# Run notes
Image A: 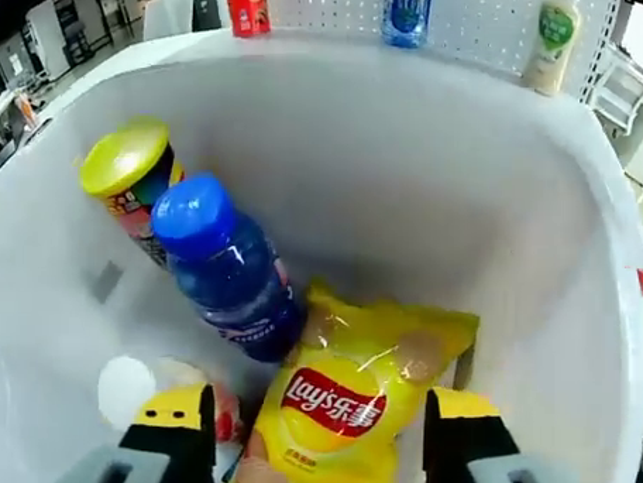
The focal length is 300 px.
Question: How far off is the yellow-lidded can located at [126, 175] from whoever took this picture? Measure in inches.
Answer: 5.6in

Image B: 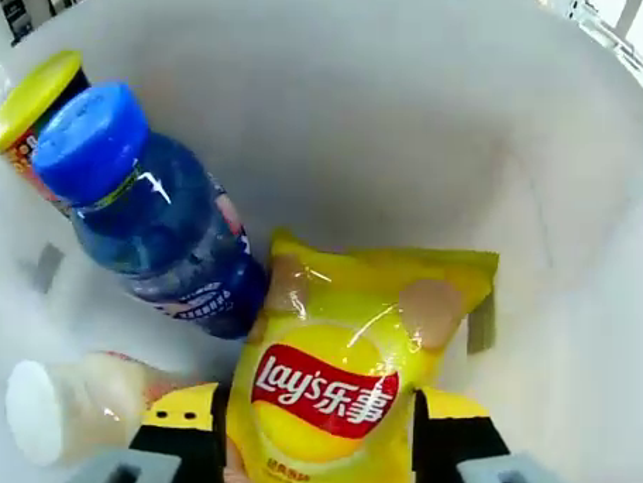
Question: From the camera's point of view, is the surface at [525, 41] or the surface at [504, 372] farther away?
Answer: the surface at [504, 372]

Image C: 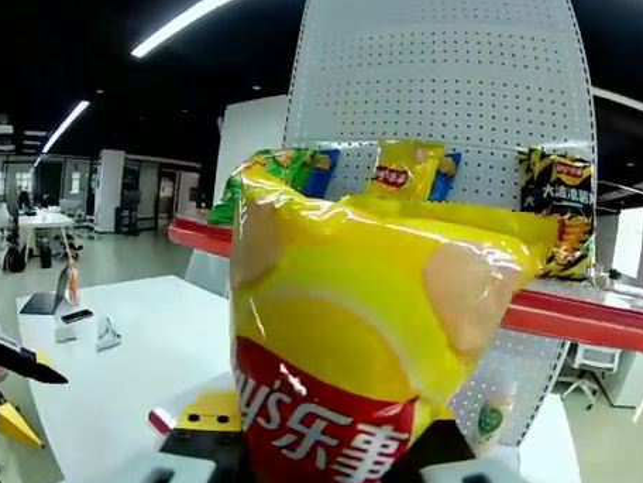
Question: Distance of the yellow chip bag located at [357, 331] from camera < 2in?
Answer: nope

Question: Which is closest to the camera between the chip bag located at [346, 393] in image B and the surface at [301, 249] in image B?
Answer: the chip bag located at [346, 393] in image B

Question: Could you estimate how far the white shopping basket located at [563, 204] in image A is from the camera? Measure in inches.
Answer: 4.4in

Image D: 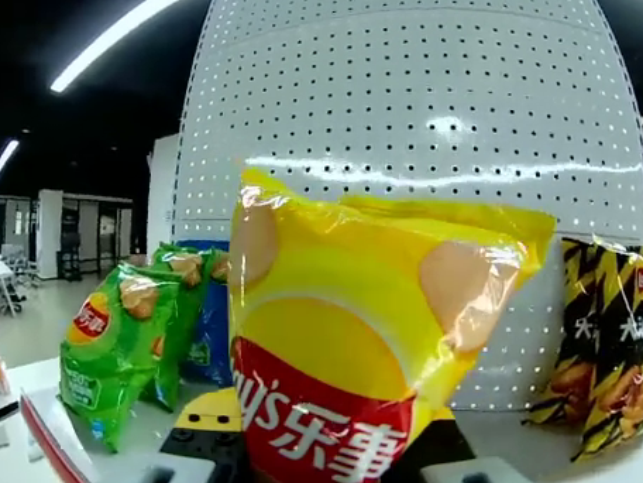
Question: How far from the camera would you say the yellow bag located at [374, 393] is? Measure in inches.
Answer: 2.3in

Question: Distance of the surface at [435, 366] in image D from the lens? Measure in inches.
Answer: 2.4in

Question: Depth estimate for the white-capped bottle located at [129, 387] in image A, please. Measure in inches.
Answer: 4.2in

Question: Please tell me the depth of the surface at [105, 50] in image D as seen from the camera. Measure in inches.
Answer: 45.9in

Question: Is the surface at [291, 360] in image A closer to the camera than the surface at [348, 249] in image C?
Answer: nope

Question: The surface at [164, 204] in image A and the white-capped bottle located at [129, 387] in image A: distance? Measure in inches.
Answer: 3.5in

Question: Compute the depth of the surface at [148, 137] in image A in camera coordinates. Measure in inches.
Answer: 6.2in

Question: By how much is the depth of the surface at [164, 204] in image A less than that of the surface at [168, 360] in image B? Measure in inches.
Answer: 3.7in

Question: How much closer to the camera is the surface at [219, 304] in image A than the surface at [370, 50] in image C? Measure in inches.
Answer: 16.9in

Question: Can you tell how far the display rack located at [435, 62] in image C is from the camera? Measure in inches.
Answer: 20.1in

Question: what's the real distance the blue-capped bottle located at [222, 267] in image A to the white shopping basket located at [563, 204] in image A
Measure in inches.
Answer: 6.9in

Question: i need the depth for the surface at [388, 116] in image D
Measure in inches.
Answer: 12.6in

